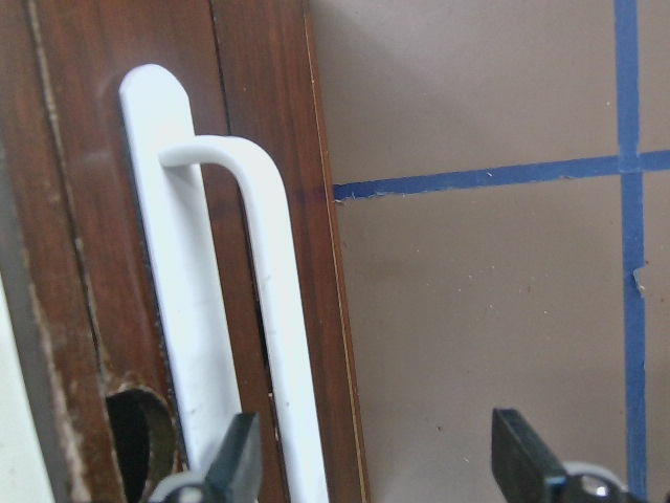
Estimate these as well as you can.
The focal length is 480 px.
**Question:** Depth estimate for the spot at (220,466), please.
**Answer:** Close to 11.8 cm.

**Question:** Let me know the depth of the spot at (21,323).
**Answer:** Roughly 10.0 cm from the viewpoint.

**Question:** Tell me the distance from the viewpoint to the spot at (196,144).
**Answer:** Depth: 13.1 cm.

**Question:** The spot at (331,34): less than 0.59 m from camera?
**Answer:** yes

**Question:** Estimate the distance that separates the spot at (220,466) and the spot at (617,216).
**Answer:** My estimate is 22.8 cm.

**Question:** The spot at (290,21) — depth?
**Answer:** It's 24.4 cm away.

